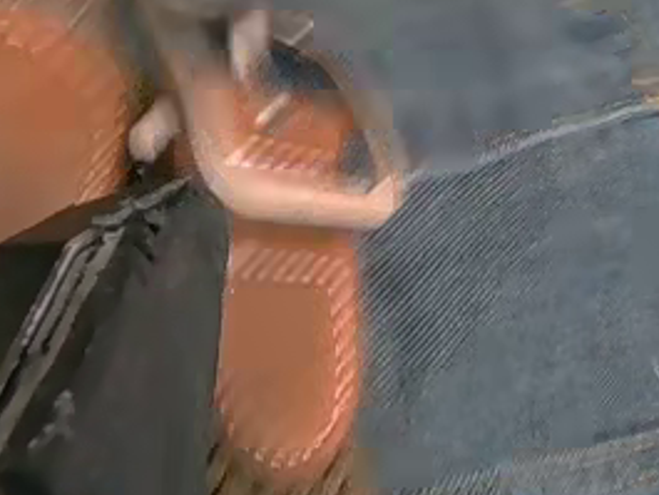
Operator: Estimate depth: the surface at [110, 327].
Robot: 74 millimetres
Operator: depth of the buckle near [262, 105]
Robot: 161 millimetres
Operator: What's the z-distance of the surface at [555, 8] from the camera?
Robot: 240 millimetres
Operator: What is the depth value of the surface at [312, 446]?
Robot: 158 millimetres
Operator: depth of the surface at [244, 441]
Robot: 149 millimetres
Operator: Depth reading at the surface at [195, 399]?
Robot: 92 millimetres
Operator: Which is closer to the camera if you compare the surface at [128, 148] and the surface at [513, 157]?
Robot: the surface at [128, 148]
